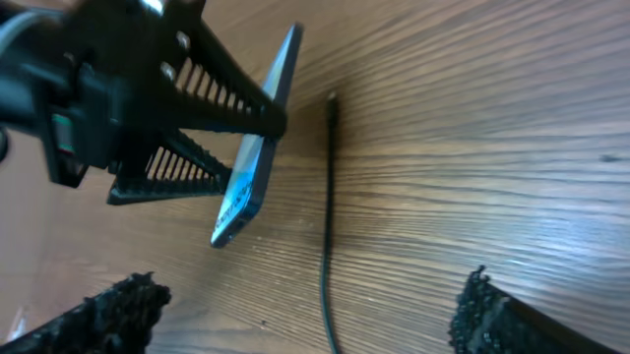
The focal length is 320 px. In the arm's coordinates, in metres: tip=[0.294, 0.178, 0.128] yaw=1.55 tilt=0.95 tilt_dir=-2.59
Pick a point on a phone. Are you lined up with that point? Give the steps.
Phone: at (241, 205)
Spot straight below the gripper: (444, 288)
Error right in the picture ≈ -0.057 m
Error up in the picture ≈ 0.039 m
Picture right, in the arm's axes = (cos(yaw), sin(yaw)) = (cos(1.55), sin(1.55)) = (0.021, 1.000)
Picture up, in the arm's axes = (-sin(yaw), cos(yaw)) = (-1.000, 0.021)
Move = error right × picture right + error up × picture up = -0.057 × (0.021, 1.000) + 0.039 × (-1.000, 0.021) = (-0.040, -0.056) m
Target = tip + move = (0.294, 0.178) + (-0.040, -0.056) = (0.254, 0.122) m
Length of the move = √((-0.040)² + (-0.056)²) = 0.069 m
Lined up (within 0.02 m)? 0.069 ≥ 0.02, so no
